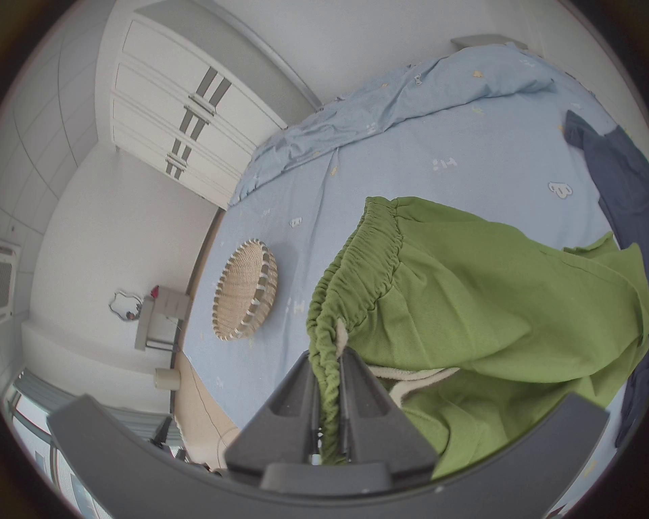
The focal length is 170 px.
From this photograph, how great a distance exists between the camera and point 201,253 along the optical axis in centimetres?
264.3

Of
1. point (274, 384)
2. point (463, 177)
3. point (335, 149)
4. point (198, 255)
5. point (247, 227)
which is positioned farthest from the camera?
point (198, 255)

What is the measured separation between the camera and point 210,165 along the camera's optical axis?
1.358m

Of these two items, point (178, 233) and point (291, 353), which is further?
point (178, 233)

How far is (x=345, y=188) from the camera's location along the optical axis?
425 millimetres

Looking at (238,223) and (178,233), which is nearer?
(238,223)

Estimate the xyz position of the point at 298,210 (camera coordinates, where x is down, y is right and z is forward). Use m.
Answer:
(-0.148, -0.075, 0.512)

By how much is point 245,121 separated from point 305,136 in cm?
75.0

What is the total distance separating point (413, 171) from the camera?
0.320 meters

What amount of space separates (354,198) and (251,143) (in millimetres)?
1222

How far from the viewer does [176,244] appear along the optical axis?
2271mm

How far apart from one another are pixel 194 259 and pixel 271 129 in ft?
8.289

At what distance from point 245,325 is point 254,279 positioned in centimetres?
19.5

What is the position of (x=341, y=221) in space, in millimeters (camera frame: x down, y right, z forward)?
(-87, 39, 390)

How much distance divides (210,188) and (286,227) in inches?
70.90

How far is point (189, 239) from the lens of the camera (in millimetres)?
2432

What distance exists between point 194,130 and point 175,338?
306.6 centimetres

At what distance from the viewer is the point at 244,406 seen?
348mm

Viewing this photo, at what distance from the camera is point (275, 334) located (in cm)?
37.6

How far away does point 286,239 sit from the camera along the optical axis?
491 mm

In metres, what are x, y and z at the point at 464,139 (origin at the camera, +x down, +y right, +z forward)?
(-0.261, 0.304, 0.265)

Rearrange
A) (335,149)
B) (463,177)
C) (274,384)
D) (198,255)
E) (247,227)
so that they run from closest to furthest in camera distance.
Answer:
1. (463,177)
2. (274,384)
3. (335,149)
4. (247,227)
5. (198,255)
